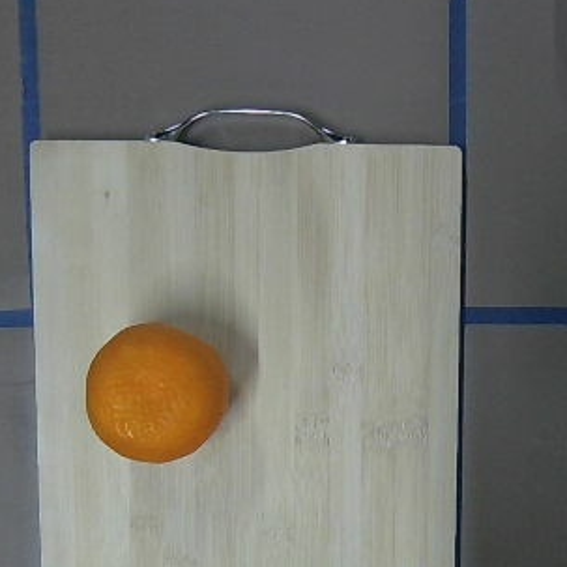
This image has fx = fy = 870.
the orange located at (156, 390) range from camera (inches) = 17.0
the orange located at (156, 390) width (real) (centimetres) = 7.1
